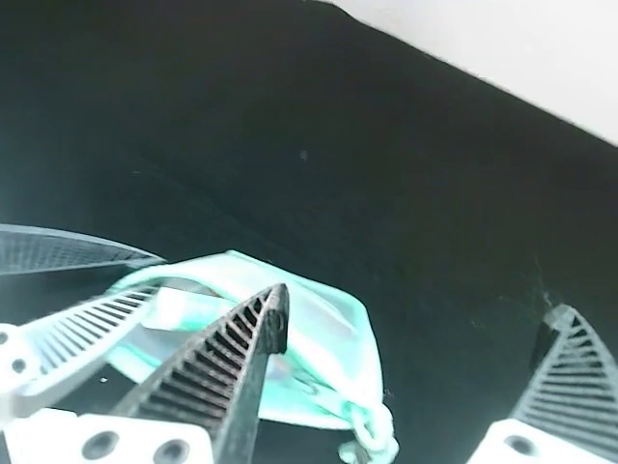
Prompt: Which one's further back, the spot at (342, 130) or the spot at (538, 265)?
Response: The spot at (342, 130)

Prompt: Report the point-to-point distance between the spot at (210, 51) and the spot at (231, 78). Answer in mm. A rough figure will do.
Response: 59 mm

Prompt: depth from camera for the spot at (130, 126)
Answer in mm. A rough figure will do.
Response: 497 mm

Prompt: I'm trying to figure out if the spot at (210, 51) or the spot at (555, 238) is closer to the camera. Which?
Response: The spot at (555, 238)

